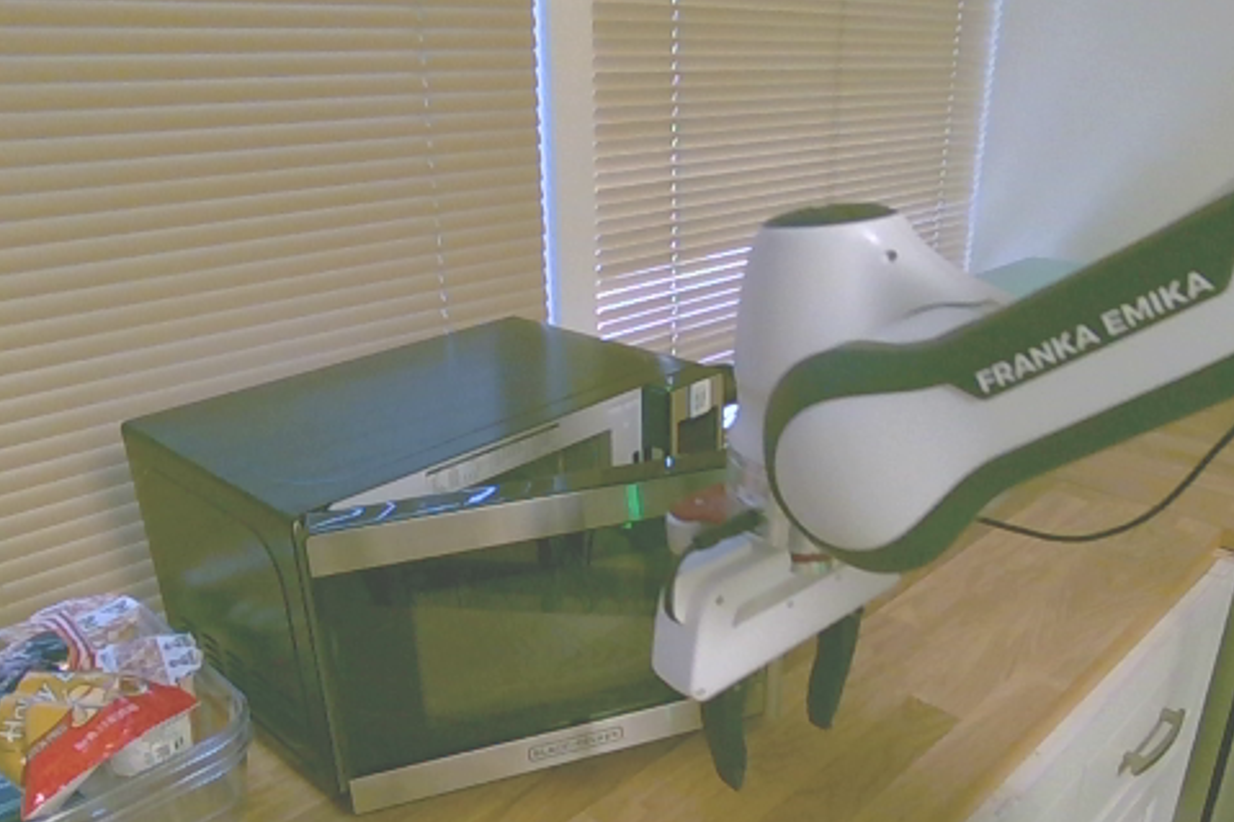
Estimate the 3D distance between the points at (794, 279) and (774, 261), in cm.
1.5
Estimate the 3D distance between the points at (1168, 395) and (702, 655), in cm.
27.9
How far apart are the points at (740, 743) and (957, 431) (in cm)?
29.9
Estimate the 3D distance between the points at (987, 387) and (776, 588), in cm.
23.2
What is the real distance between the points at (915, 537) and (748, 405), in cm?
15.5
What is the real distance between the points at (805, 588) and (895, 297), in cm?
18.4
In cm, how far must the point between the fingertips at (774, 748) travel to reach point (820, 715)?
4.2
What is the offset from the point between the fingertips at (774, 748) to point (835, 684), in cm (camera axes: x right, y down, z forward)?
4.1, -4.2, 0.2
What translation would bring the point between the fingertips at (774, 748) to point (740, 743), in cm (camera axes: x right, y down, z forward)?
-2.7, -1.6, -5.1
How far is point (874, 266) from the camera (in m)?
0.495
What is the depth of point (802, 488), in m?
0.428
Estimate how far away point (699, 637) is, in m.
0.547
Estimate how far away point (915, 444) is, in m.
0.397
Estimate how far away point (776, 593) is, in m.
0.586
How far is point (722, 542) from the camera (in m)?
0.556
